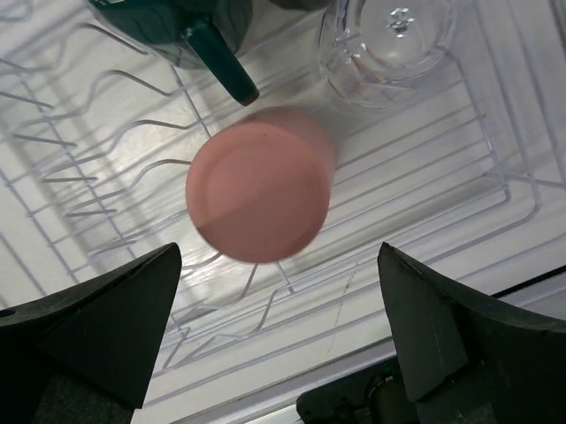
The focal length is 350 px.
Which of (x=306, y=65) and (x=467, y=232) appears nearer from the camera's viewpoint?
(x=306, y=65)

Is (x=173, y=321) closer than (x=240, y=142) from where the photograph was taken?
No

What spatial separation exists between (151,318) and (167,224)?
20.2 cm

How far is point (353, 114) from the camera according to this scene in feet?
0.92

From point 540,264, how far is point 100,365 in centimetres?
35.6

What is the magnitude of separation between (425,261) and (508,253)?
0.07 metres

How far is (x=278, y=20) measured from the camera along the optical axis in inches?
10.40

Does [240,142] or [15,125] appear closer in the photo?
[240,142]

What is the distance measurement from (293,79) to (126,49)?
0.14 m

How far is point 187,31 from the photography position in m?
0.17

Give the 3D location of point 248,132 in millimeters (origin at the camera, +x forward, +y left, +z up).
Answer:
(138, 16, 31)

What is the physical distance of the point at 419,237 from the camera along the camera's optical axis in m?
0.31

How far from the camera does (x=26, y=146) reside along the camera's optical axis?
297mm

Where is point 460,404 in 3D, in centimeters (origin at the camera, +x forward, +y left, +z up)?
(7.8, -3.8, -4.4)

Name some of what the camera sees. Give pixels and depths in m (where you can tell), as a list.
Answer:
- clear glass tumbler [389,40]
- salmon cup [257,185]: 0.141 m
- dark green mug [190,21]: 0.169 m

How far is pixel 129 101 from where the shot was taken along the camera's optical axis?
0.28 meters

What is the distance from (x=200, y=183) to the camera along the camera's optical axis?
144 millimetres

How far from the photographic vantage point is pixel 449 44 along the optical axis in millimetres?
165
